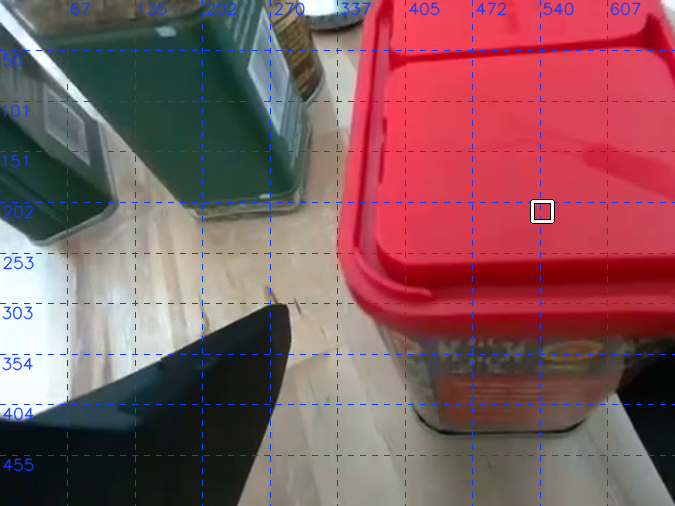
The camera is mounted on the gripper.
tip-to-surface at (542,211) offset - 0.5 cm right, 4.2 cm up and 4.5 cm back
